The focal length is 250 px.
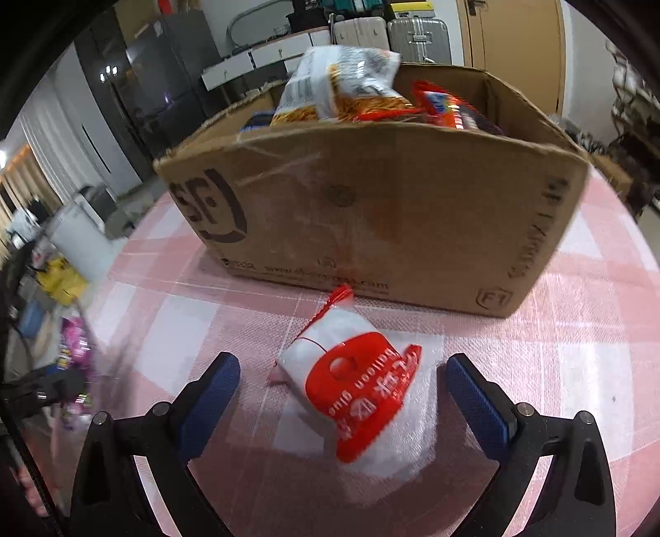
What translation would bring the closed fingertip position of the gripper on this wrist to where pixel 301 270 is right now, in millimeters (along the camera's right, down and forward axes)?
(-24, -45, 20)

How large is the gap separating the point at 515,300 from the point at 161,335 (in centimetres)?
26.2

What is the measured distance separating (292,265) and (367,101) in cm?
10.4

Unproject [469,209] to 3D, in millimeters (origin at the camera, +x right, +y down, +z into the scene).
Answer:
(44, -26, 76)

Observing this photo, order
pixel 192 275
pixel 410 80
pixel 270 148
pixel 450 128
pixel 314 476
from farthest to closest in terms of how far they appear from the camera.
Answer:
pixel 192 275 > pixel 410 80 > pixel 314 476 > pixel 270 148 > pixel 450 128

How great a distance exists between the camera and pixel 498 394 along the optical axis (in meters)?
0.075

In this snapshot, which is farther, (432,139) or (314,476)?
(314,476)

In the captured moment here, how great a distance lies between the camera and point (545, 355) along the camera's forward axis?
4.36 inches

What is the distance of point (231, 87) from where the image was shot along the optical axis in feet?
4.907

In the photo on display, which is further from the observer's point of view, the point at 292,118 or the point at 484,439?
the point at 292,118

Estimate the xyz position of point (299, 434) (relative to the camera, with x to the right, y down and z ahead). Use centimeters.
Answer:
(-2.2, 8.1, 12.1)

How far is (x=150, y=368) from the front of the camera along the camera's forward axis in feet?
0.538

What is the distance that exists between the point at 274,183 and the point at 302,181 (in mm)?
13

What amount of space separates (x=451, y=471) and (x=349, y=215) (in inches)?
5.22

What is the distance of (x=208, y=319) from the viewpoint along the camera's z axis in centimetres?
17.9

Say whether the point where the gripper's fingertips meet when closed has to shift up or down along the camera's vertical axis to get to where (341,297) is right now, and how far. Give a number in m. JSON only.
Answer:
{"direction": "up", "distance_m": 0.030}

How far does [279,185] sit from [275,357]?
10.3 centimetres

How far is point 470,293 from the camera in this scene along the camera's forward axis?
0.116 metres

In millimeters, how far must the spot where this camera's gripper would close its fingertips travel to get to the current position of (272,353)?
50

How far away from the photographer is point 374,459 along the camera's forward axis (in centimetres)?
10.6

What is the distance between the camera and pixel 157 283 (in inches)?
8.84

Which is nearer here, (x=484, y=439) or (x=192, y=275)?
(x=484, y=439)

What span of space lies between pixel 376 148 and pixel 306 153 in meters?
0.024

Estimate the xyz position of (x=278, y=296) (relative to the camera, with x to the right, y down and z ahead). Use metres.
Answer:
(-0.043, 0.008, 0.175)

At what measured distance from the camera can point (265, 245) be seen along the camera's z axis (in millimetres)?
136

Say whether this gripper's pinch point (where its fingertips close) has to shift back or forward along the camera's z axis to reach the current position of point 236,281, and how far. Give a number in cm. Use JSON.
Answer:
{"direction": "forward", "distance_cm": 6.5}

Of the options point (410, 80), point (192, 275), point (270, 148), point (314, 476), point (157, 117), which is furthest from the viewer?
point (157, 117)
